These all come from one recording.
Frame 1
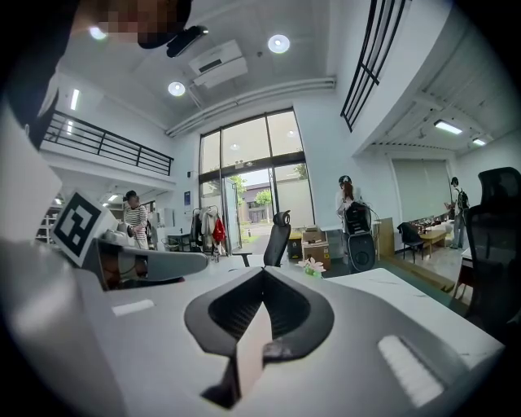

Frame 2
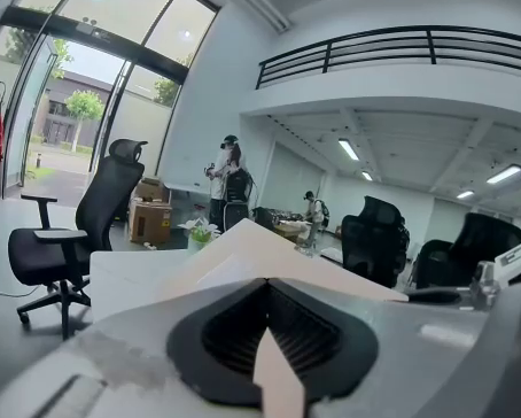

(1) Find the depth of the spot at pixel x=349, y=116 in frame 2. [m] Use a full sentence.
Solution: The spot at pixel x=349, y=116 in frame 2 has a depth from the camera of 2.07 m.
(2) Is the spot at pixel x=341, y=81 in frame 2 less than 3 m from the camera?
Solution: yes
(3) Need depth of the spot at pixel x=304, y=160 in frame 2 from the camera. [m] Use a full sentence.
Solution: In camera coordinates, the spot at pixel x=304, y=160 in frame 2 has a depth of 4.73 m.
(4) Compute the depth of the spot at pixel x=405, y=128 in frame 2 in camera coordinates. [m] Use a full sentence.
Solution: From where the picture was taken, the spot at pixel x=405, y=128 in frame 2 is about 2.02 m away.
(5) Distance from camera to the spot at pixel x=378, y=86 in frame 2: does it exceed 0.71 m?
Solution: yes
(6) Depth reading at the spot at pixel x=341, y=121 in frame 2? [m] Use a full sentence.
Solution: The spot at pixel x=341, y=121 in frame 2 has a depth from the camera of 2.57 m.
